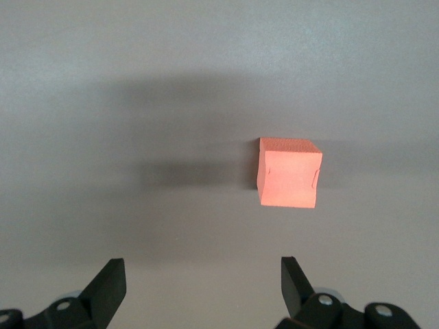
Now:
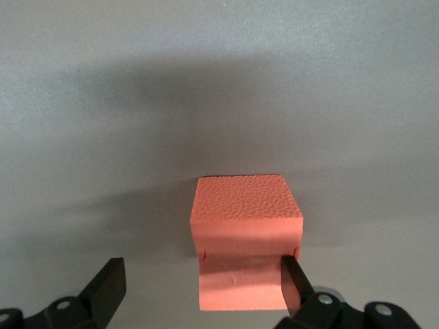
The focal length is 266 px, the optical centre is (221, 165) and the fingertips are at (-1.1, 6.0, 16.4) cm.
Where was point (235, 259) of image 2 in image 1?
[285, 174]
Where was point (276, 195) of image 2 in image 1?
[306, 146]
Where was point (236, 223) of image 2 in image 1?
[288, 154]
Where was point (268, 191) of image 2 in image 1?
[302, 144]
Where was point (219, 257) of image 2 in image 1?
[276, 172]
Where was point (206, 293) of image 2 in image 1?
[268, 194]
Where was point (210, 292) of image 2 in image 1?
[270, 193]
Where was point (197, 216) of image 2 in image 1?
[267, 150]
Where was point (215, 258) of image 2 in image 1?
[275, 172]
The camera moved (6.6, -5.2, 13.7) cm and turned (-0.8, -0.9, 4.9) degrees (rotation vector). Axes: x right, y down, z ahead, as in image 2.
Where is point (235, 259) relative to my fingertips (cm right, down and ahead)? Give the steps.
Match in image 1: (285, 174)
Lens distortion: small
Corrected for the turn = (285, 174) rotated by (0.8, 0.9, -4.9) degrees = (290, 165)
Disparity in y = 165 − 259 = -94 px
Pixels from centre = 165 − 165 = 0 px
Depth = (focal length × move down − pixels from centre × move ahead) ÷ disparity = (266 × (-5.2) − 0 × 13.7) ÷ (-94) = (-1383.2 − 0) ÷ (-94) = -1383.2 ÷ (-94) = 14.7 cm
Right of the camera = (x − centre x) × depth ÷ focal length = (235 − 221) × 14.7 ÷ 266 = 0.8 cm
Down from the camera = (y − centre y) × depth ÷ focal length = (259 − 165) × 14.7 ÷ 266 = 5.2 cm
Offset = (right, down, depth) − fingertips = (0.8, 5.2, 14.7) − (-1.1, 6.0, 16.4) = (1.9, -0.8, -1.7) cm
Between the fingers? yes
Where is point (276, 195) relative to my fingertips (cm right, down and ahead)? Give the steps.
Match in image 1: (306, 146)
Lens distortion: small
Corrected for the turn = (306, 146) rotated by (0.8, 0.9, -4.9) degrees = (309, 135)
Disparity in y = 135 − 195 = -60 px
Pixels from centre = 135 − 165 = -30 px
Depth = (focal length × move down − pixels from centre × move ahead) ÷ disparity = (266 × (-5.2) − (-30) × 13.7) ÷ (-60) = (-1383.2 − (-411)) ÷ (-60) = -972.2 ÷ (-60) = 16.2 cm
Right of the camera = (x − centre x) × depth ÷ focal length = (276 − 221) × 16.2 ÷ 266 = 3.3 cm
Down from the camera = (y − centre y) × depth ÷ focal length = (195 − 165) × 16.2 ÷ 266 = 1.8 cm
Offset = (right, down, depth) − fingertips = (3.3, 1.8, 16.2) − (-1.1, 6.0, 16.4) = (4.4, -4.2, -0.2) cm
Between the fingers? no
